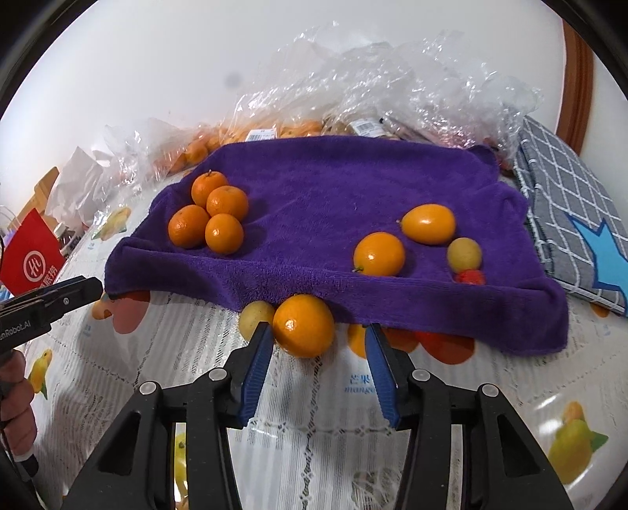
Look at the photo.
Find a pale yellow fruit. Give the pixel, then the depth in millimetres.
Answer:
(x=464, y=253), 141 mm
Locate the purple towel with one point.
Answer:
(x=334, y=188)
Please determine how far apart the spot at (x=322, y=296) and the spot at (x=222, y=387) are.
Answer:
73 mm
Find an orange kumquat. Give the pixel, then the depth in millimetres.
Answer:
(x=304, y=326), 118 mm
